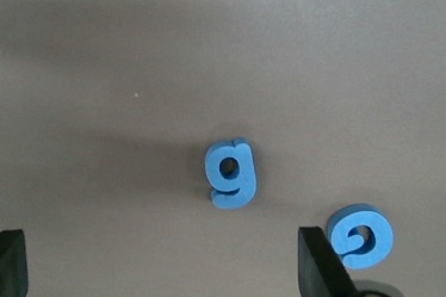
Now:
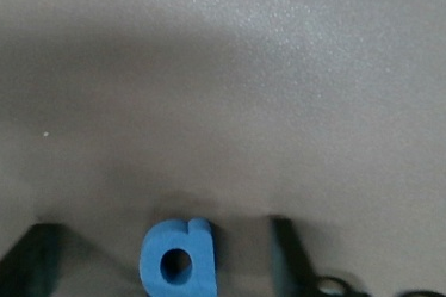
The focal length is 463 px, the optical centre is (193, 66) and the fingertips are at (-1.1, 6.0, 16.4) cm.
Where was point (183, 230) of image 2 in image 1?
[231, 145]
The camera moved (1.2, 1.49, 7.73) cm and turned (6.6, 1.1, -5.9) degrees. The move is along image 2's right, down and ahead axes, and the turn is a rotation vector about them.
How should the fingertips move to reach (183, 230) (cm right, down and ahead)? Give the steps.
In image 1: (231, 145)
Lens distortion: small
Corrected for the turn = (231, 145) rotated by (-6.6, -1.1, 5.9) degrees = (212, 204)
Disparity in x = 212 - 183 = 29 px
Pixels from centre = 212 - 193 = 19 px
Depth = (focal length * move right - pixels from centre * move ahead) / disparity = (463 * 1.2 - 19 * 7.73) / 29 = (555.6 - 146.87) / 29 = 408.73 / 29 = 14.1 cm
Right of the camera = (x - centre x) * depth / focal length = (183 - 193) * 14.1 / 463 = -0.3 cm
Down from the camera = (y - centre y) * depth / focal length = (230 - 66) * 14.1 / 463 = 5.0 cm
Offset = (right, down, depth) - fingertips = (-0.3, 5.0, 14.1) - (-1.1, 6.0, 16.4) = (0.8, -1.0, -2.3) cm
Between the fingers? maybe
